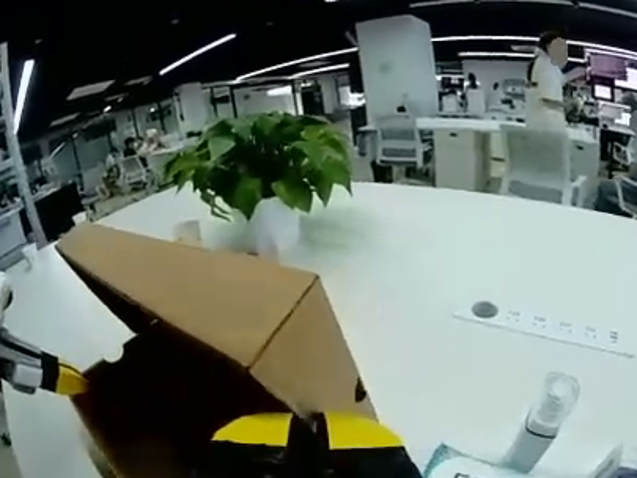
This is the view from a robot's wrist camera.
Estimate the distance that separates the spray bottle at column 546, row 415 and the brown cardboard shoe box at column 205, row 293. In centimeters, please.

23.1 centimetres

what is distance of the spot at pixel column 186, row 186 to the camera
In centimeters, please.

165.6 centimetres

How far into the scene is the spot at pixel column 467, row 290, counting from the camera, in centimeters?

48.7 centimetres

Could you estimate how far the spot at pixel column 340, row 151 is from the camera, in centimeters?

65.6 centimetres

So how far away from us is the white table at column 449, row 261 in this picture, in centimeters?

57.8 centimetres

